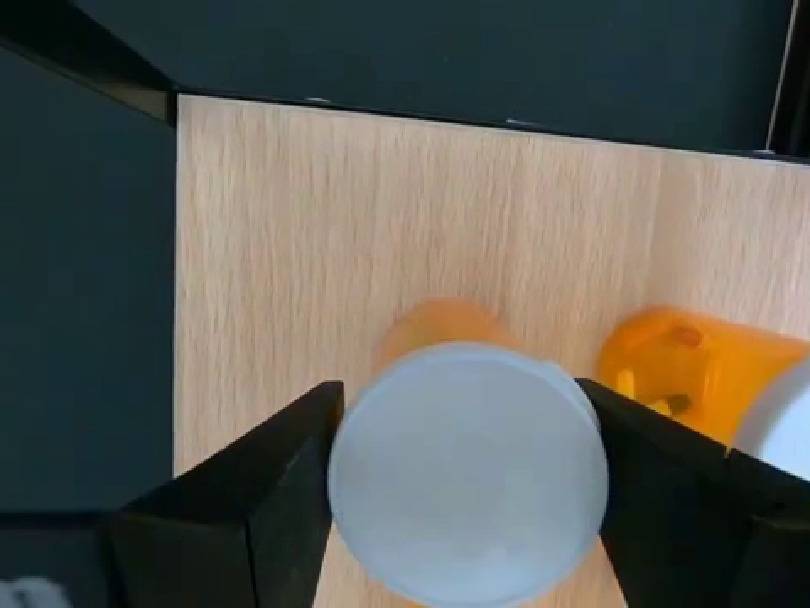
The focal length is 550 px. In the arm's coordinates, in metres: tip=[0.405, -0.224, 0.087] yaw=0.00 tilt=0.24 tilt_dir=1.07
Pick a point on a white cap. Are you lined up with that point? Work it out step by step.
White cap: pixel (468, 475)
Spot straight below the gripper: (454, 399)
Error right in the picture ≈ -0.003 m
Error up in the picture ≈ -0.003 m
Picture right, in the arm's axes = (cos(yaw), sin(yaw)) = (cos(0.00), sin(0.00)) = (1.000, 0.000)
Picture up, in the arm's axes = (-sin(yaw), cos(yaw)) = (0.000, 1.000)
Move = error right * picture right + error up * picture up = -0.003 * (1.000, 0.000) + (-0.003) * (0.000, 1.000) = (-0.003, -0.003) m
Goal = tip + move = (0.405, -0.224) + (-0.003, -0.003) = (0.402, -0.227) m
Length of the move = sqrt((-0.003)^2 + (-0.003)^2) = 0.004 m
Lined up (within 0.02 m)? 0.004 < 0.02, so yes
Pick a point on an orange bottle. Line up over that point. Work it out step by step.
Orange bottle: pixel (692, 363)
Spot straight below the gripper: (454, 399)
Error right in the picture ≈ 0.071 m
Error up in the picture ≈ -0.002 m
Picture right, in the arm's axes = (cos(yaw), sin(yaw)) = (cos(0.00), sin(0.00)) = (1.000, 0.000)
Picture up, in the arm's axes = (-sin(yaw), cos(yaw)) = (0.000, 1.000)
Move = error right * picture right + error up * picture up = 0.071 * (1.000, 0.000) + (-0.002) * (0.000, 1.000) = (0.071, -0.002) m
Goal = tip + move = (0.405, -0.224) + (0.071, -0.002) = (0.476, -0.226) m
Length of the move = sqrt(0.071^2 + (-0.002)^2) = 0.071 m
Lined up before moving (within 0.02 m)? 0.071 >= 0.02, so no
